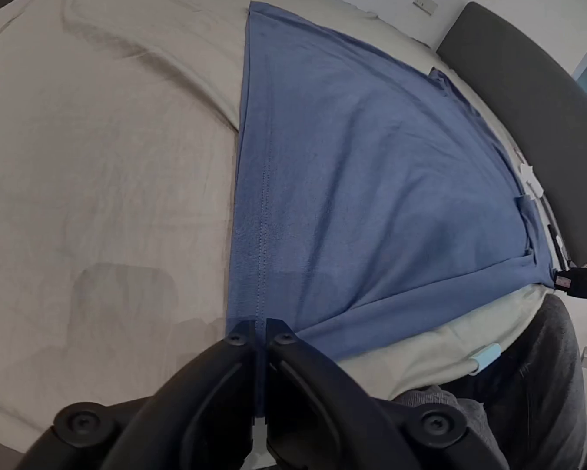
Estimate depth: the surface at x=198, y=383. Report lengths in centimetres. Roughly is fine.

6 cm.

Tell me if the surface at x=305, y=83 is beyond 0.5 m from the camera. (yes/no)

No

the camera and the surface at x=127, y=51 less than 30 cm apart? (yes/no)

Yes

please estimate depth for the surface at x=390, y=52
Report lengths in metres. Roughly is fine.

It's 0.49 m away.

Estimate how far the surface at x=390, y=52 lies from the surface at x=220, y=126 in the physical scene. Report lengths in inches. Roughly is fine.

Roughly 23 in.

